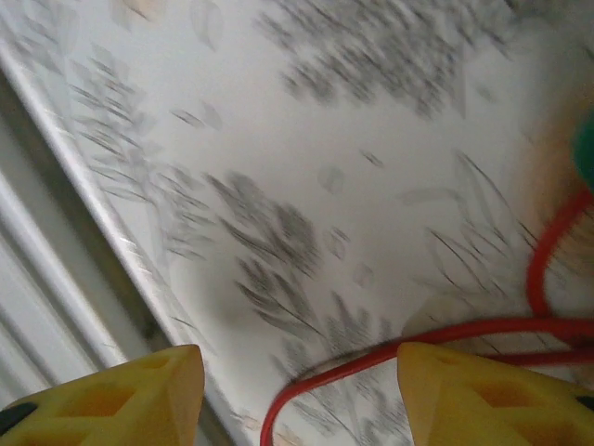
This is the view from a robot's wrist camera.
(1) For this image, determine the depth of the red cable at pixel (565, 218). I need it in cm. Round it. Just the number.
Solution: 7
